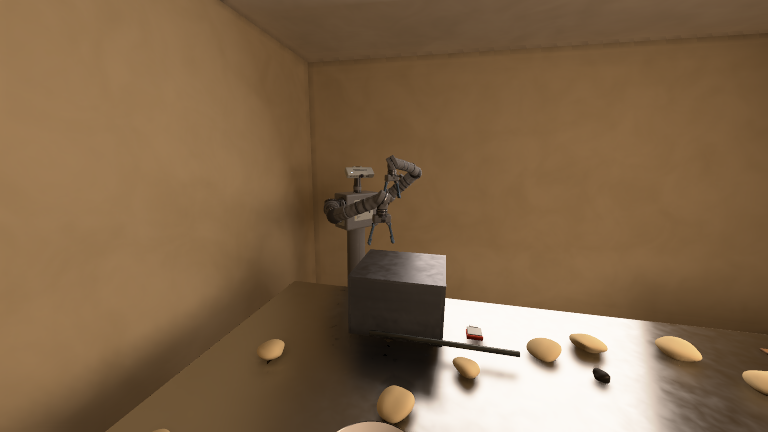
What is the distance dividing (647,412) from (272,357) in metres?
1.288

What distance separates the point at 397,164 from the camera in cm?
191.9

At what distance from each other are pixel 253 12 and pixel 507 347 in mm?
2556

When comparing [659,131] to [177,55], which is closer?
[177,55]

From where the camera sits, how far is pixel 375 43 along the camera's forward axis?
240.9 centimetres

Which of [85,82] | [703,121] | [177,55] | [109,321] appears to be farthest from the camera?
[703,121]

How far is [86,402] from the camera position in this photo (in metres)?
1.210

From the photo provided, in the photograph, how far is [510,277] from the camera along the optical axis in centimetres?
289.4

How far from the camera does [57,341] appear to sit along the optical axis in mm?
1106

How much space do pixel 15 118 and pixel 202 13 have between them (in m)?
1.138

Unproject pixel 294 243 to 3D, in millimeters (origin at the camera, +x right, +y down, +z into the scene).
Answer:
(-927, 285, 2856)

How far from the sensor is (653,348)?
1.186 m

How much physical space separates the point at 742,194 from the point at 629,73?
140.5cm

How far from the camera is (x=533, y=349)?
1121 millimetres

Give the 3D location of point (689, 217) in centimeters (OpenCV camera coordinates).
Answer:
(271.9, 1.3, 245.6)

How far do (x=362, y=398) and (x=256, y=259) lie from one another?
5.561ft

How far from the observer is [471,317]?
1.402 meters

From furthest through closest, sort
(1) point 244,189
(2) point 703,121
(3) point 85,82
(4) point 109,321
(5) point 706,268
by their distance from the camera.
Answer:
(5) point 706,268 → (2) point 703,121 → (1) point 244,189 → (4) point 109,321 → (3) point 85,82

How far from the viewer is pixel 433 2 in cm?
176.9

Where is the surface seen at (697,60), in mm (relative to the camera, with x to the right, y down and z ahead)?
(2542, -1261, 2237)

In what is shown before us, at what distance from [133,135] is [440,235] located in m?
2.516

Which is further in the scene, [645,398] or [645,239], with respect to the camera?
[645,239]

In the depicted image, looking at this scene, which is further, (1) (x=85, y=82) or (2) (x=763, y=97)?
(2) (x=763, y=97)
